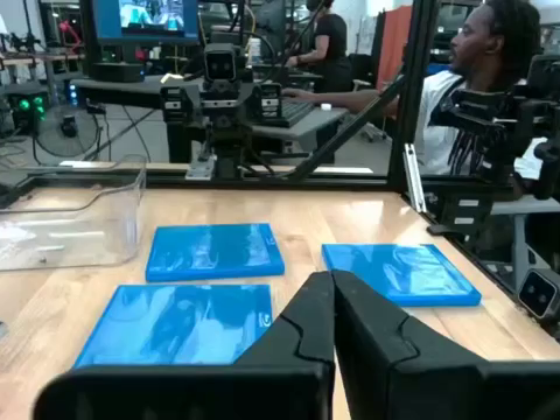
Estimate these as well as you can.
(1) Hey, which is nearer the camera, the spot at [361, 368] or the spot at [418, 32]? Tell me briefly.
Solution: the spot at [361, 368]
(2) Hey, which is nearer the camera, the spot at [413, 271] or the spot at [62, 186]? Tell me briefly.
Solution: the spot at [413, 271]
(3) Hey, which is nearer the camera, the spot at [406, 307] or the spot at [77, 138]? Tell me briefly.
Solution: the spot at [406, 307]
